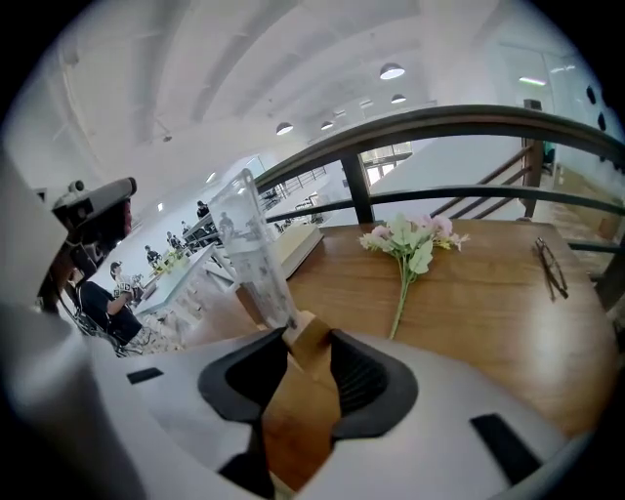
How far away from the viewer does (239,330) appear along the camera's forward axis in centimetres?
31.4

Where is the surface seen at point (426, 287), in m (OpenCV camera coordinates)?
(0.195, 0.056, 0.215)

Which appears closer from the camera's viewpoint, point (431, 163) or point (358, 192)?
point (358, 192)

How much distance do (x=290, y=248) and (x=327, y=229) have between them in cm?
17.6

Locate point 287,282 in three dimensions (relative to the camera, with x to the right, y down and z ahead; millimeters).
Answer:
(-68, 76, 392)

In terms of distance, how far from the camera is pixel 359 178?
0.444m

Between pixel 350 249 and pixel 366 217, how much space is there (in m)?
0.206

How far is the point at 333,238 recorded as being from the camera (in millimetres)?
470

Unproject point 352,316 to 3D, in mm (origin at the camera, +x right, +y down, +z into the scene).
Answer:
(67, 107, 239)

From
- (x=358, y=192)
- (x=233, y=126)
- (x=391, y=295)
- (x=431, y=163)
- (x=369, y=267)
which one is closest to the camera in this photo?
(x=391, y=295)

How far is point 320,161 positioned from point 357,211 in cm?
22.1

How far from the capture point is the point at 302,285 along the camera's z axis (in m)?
0.359

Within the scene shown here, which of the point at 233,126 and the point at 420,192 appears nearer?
the point at 420,192

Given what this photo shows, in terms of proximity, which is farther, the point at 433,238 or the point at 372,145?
the point at 372,145

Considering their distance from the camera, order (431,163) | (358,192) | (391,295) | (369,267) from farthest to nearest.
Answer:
(431,163) > (358,192) > (369,267) > (391,295)

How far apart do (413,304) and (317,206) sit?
1.710 ft

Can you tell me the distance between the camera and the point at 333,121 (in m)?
4.618

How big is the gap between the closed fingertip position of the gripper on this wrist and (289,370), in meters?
0.174

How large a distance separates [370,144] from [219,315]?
67.6 cm

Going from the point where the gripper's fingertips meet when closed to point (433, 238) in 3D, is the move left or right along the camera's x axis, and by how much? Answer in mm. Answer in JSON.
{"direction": "right", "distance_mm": 256}

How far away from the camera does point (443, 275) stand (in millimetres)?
213

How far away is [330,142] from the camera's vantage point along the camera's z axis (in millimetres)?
394

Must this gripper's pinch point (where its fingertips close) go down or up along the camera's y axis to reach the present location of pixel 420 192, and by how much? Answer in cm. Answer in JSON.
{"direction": "up", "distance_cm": 24.1}

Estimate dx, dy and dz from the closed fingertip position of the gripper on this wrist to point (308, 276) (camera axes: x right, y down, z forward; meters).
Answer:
(-0.005, 0.004, 0.268)

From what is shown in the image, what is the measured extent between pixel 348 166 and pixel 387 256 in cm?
32.2

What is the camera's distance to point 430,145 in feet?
3.614

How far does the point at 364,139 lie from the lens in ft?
1.118
